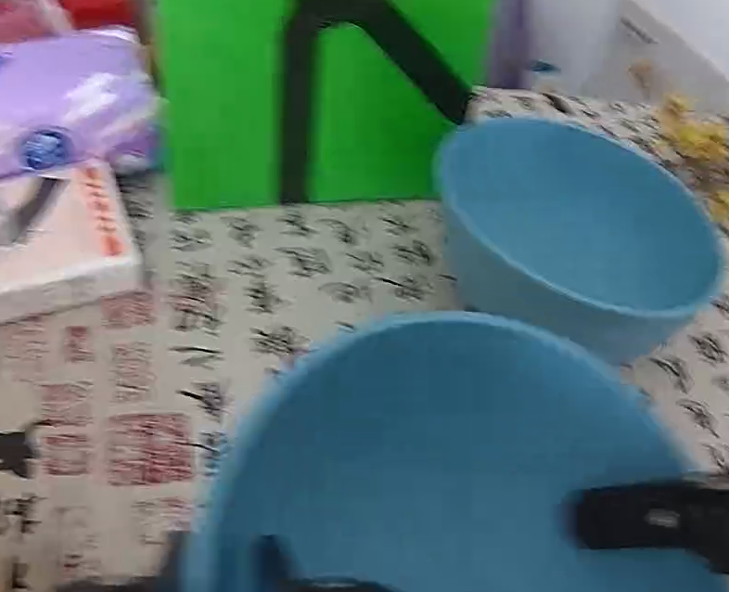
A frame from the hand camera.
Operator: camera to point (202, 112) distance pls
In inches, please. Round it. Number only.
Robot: 13
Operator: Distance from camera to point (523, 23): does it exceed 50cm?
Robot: yes
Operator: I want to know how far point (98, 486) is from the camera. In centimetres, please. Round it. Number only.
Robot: 25
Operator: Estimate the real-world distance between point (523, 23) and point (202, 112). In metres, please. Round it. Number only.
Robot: 0.85
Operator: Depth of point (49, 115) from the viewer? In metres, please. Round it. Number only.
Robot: 0.34
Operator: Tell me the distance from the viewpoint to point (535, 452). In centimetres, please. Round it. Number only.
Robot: 21
